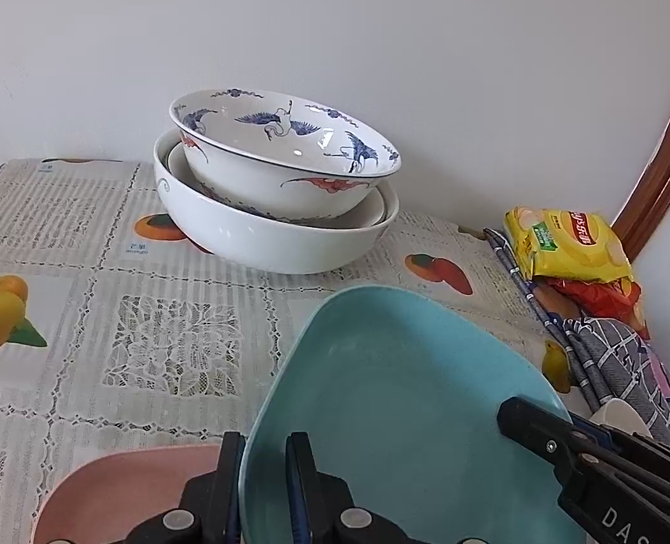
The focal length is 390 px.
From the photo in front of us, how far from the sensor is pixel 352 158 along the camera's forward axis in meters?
0.35

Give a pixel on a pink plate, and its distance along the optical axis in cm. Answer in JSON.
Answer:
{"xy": [118, 495], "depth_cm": 12.8}

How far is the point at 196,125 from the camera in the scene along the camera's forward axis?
300 mm

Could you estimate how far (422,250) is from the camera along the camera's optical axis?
418mm

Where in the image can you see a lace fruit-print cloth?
[28,349]

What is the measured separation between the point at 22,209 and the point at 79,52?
16.8 centimetres

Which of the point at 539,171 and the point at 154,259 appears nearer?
the point at 154,259

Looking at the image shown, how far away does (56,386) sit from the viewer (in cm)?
16.5

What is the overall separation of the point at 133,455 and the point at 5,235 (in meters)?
0.23

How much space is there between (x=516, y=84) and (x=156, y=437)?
53.1cm

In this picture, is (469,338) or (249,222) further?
(249,222)

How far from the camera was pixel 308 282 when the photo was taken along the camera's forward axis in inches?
11.98

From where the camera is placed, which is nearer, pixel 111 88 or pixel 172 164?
pixel 172 164

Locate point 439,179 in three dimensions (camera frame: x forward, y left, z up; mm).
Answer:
(488, -138, 122)

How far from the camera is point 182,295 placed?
248 millimetres

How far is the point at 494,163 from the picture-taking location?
492 mm

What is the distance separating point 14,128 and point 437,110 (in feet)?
1.53

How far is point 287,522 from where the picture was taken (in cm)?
9.4

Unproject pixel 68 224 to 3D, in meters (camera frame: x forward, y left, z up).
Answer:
(0.261, 0.209, 0.048)

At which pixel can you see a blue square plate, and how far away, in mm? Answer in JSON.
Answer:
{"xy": [404, 412], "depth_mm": 148}
